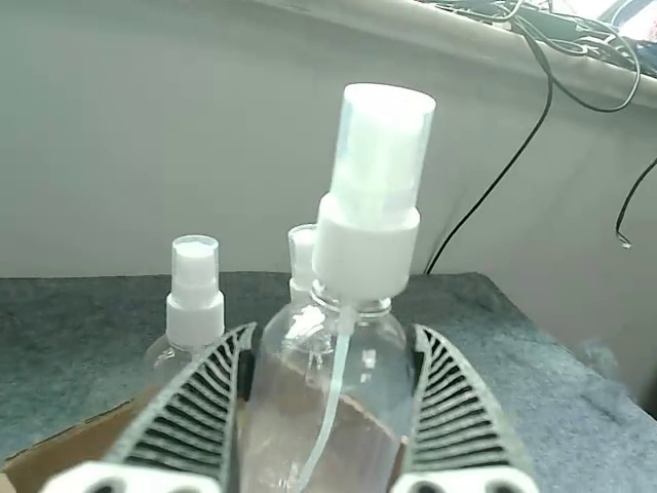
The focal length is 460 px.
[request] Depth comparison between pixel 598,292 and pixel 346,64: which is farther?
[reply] Pixel 598,292.
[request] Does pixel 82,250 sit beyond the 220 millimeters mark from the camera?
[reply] Yes.
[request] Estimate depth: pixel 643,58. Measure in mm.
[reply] 497 millimeters.
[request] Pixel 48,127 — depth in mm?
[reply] 340 millimeters.
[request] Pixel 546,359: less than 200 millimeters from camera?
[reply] No.
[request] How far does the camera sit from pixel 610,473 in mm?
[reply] 320 millimeters.
